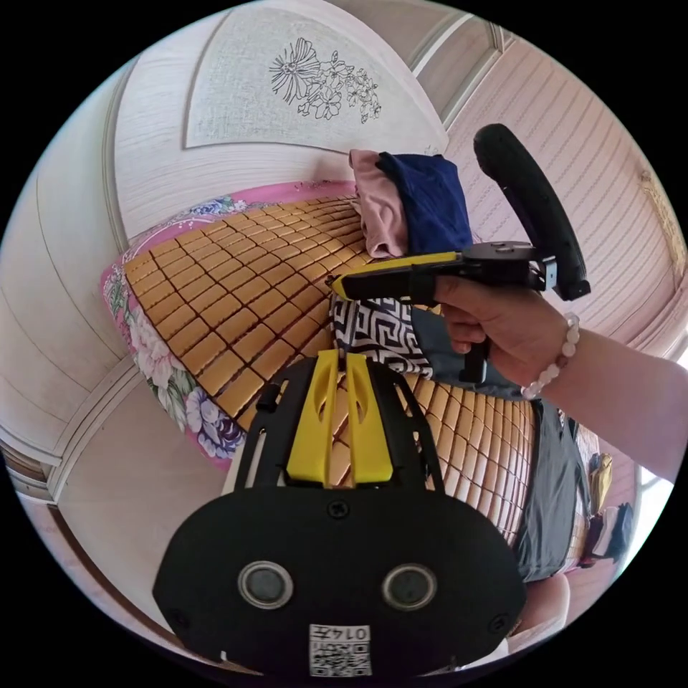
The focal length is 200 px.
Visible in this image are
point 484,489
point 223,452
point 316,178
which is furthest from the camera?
point 316,178

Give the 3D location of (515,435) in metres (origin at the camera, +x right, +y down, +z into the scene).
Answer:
(0.343, 0.170, 0.301)

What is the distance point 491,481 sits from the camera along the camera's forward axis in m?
0.232

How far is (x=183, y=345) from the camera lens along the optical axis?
17.6cm

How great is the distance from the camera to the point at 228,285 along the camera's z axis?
232 mm

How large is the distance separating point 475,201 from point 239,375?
2.485 metres

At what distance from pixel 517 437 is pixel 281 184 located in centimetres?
84.1

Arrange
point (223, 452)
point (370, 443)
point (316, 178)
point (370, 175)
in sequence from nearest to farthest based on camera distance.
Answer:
point (370, 443)
point (223, 452)
point (370, 175)
point (316, 178)

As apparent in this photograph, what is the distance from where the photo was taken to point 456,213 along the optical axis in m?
0.406

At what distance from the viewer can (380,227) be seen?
14.31 inches

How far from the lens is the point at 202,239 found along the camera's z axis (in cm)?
25.5

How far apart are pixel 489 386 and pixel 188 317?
470 mm

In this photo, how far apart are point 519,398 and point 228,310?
542 mm

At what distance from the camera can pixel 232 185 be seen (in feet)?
1.065

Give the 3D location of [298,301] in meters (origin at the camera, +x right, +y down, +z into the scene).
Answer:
(-0.064, -0.067, 0.262)

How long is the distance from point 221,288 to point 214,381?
0.126 metres

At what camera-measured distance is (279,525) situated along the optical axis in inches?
1.59

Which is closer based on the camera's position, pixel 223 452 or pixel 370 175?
pixel 223 452

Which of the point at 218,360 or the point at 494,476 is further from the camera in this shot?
the point at 494,476

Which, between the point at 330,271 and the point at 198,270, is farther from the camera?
the point at 330,271

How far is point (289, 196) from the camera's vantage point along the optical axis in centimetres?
43.1

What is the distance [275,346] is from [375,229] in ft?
1.027

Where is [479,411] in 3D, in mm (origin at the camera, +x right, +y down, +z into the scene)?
(231, 103, 296)
